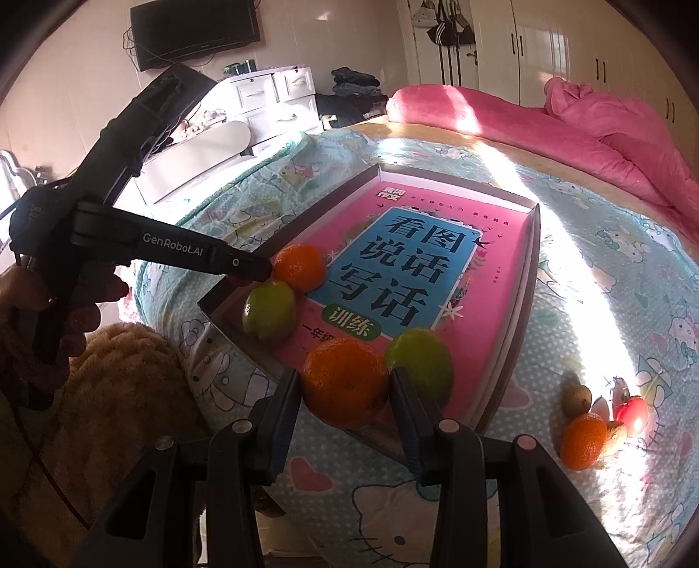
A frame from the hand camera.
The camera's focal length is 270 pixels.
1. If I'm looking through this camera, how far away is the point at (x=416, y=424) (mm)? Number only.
76
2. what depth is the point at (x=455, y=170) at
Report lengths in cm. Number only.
38.5
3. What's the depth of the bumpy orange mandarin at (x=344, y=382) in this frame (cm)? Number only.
10.4
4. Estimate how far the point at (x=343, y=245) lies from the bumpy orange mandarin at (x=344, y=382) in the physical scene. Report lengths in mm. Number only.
188
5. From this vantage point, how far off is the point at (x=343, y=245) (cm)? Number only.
26.8
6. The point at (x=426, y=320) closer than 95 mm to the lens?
no
